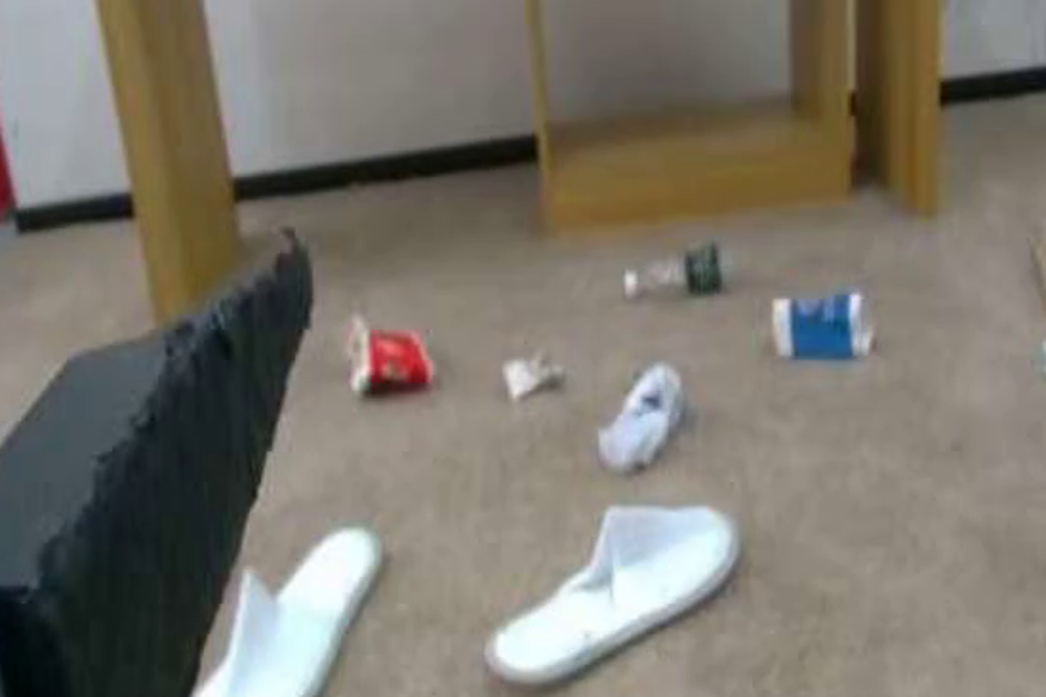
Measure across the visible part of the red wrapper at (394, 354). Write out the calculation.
Physical size ≈ 10.6 cm
Edges: (349, 358), (427, 352)
Apparent size = √((427 - 349)² + (358 - 352)²) = 78 px
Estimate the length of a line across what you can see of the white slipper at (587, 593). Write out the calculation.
Physical size ≈ 24.4 cm
Edges: (488, 648), (725, 517)
Apparent size = √((725 - 488)² + (648 - 517)²) = 271 px
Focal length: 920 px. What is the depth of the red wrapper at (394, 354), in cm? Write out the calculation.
Depth = focal length · physical size / apparent size = 920 · 10.6 / 78 = 125.0 cm
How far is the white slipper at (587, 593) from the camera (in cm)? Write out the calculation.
Depth = focal length · physical size / apparent size = 920 · 24.4 / 271 = 82.8 cm
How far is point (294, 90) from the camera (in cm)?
208.0
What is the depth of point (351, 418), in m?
1.204
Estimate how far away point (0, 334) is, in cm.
158.2
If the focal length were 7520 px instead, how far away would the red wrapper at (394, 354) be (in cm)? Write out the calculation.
Depth = focal length · physical size / apparent size = 7520 · 10.6 / 78 = 1021.9 cm
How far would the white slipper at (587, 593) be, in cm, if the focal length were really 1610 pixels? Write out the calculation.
Depth = focal length · physical size / apparent size = 1610 · 24.4 / 271 = 145.0 cm
